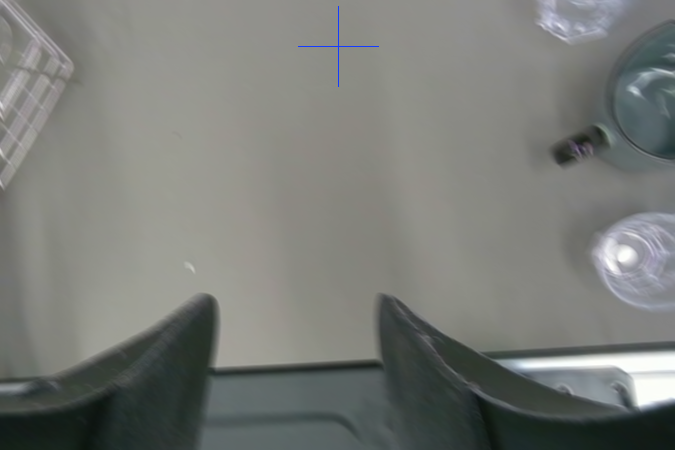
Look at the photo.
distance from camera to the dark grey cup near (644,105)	35.0 centimeters.
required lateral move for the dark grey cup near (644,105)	Right.
